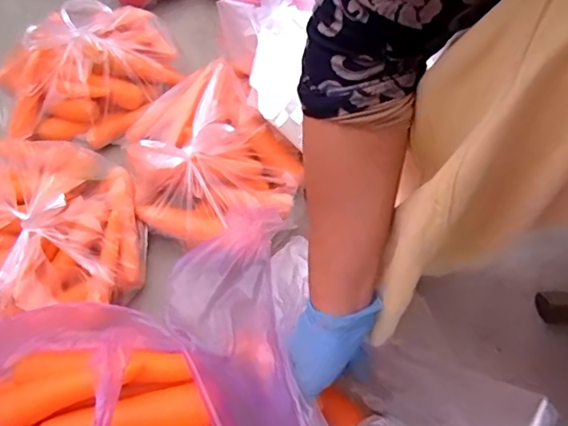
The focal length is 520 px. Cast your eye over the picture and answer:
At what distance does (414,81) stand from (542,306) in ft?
1.41

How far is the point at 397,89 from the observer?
0.36 m

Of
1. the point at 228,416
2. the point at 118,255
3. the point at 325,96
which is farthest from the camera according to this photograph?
the point at 118,255

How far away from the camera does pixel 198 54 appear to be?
79.7 centimetres

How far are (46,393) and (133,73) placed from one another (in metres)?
0.43

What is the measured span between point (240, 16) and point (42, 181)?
0.32 meters

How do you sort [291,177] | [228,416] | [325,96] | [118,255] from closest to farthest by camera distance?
[325,96], [228,416], [118,255], [291,177]

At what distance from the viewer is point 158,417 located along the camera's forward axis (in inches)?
16.23

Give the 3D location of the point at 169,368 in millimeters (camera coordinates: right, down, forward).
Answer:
(-95, 125, 427)

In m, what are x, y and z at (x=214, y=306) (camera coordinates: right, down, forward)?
(-0.067, 0.087, 0.493)

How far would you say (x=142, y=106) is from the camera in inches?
27.38

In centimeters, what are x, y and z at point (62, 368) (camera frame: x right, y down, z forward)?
(-17.8, 12.4, 40.9)

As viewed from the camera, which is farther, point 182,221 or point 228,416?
point 182,221

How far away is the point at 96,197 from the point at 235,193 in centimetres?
16.9

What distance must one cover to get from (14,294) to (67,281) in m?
0.06

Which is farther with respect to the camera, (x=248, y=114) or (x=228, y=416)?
(x=248, y=114)

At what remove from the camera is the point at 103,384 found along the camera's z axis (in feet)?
1.03

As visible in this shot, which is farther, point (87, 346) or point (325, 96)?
point (87, 346)

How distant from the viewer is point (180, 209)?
0.62 meters

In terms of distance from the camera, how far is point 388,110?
364 millimetres

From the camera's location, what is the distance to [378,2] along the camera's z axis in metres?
0.31

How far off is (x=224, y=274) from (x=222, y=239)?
0.125 feet

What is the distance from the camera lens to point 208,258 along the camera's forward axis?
51.2 centimetres
